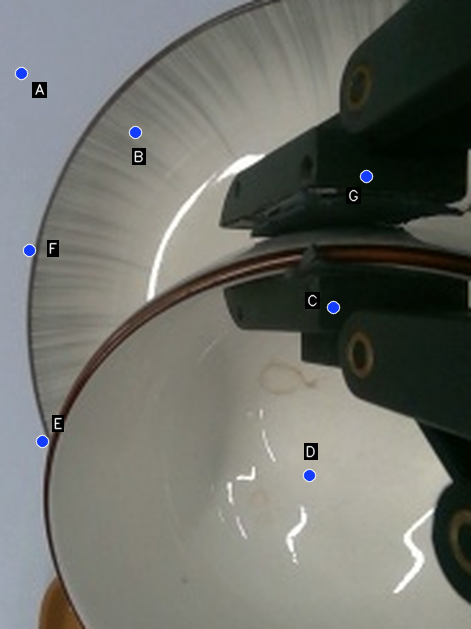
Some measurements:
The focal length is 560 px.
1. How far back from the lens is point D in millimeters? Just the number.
157
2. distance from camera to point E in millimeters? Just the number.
219
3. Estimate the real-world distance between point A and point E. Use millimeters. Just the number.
136
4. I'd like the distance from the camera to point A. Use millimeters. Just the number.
192
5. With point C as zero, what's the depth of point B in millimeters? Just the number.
78
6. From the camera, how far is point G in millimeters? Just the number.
75
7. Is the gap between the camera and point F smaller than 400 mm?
yes
